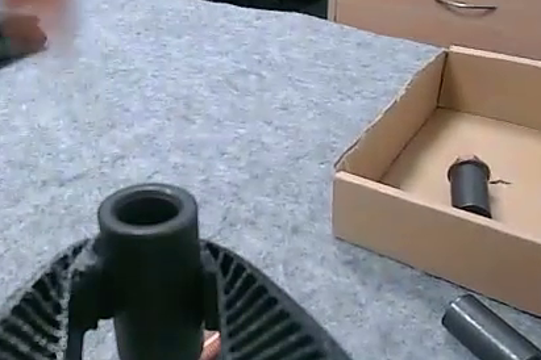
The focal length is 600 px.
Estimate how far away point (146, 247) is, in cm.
11.6
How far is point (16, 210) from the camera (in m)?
0.351
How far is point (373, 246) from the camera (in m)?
0.290
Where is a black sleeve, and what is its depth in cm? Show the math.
Location: (149, 280)
Opposite edges: (111, 284), (200, 277)
Apparent size = √((200 − 111)² + (284 − 277)²) = 89 px
True size ≈ 1.8 cm
Depth = focal length × true size / apparent size = 600 × 1.8 / 89 = 12.1 cm
